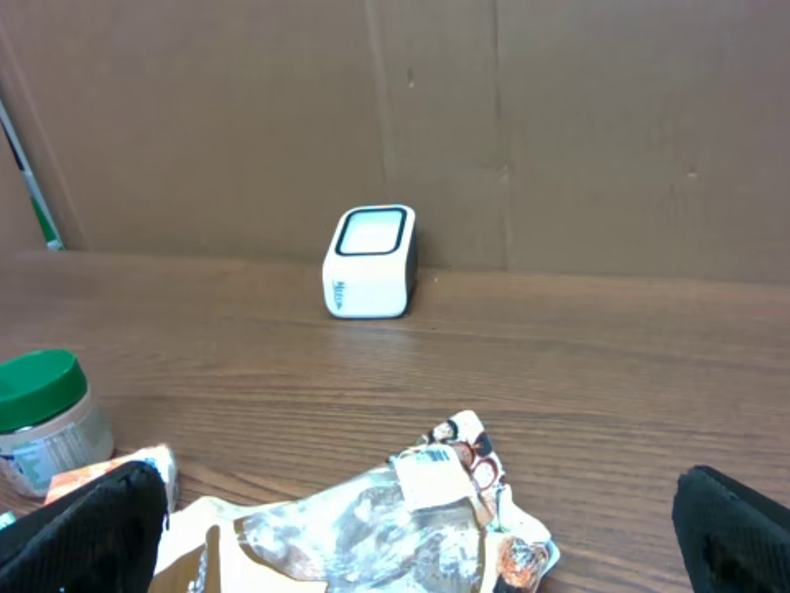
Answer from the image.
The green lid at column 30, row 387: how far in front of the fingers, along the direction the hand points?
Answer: 8 inches.
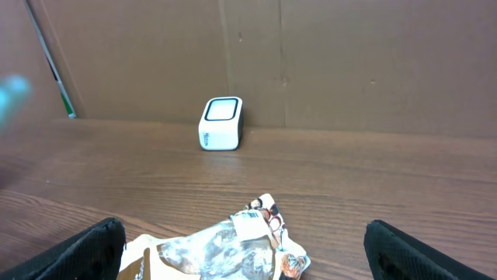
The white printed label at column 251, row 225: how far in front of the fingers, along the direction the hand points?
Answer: 7 inches.
